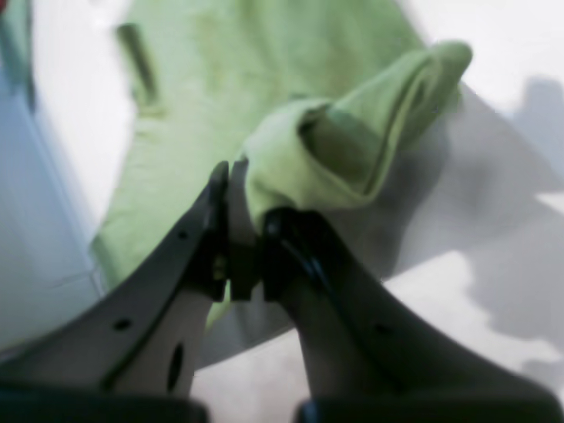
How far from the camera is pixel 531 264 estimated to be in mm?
178

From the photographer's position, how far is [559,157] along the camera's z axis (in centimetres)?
16.4

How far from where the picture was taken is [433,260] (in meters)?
0.208

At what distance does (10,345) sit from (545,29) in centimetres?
82.2

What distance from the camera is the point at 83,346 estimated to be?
5.0 cm

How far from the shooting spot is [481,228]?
190mm

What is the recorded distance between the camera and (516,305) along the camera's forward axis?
0.605 ft

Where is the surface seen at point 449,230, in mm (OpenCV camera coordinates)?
(98, 11, 199)

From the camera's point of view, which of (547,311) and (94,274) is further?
(94,274)

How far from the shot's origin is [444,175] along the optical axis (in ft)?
0.644

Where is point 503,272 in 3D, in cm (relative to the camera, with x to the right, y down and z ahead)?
(11.9, 3.3, 18.6)

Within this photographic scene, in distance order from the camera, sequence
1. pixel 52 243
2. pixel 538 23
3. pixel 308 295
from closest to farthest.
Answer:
pixel 308 295
pixel 538 23
pixel 52 243

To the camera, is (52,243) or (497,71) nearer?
(497,71)

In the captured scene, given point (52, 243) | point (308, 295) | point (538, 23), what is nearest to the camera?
point (308, 295)

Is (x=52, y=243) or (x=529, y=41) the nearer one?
(x=529, y=41)

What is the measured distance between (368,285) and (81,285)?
2.502 feet

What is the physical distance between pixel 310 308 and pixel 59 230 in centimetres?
77.8

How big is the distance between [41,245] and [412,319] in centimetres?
79.4

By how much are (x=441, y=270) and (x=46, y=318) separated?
724 millimetres

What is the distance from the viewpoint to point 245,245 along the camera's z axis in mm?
92

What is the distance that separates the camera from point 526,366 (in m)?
0.186

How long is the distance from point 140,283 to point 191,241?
18mm

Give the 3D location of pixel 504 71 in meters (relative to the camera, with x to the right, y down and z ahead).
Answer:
(0.110, -0.070, 0.171)
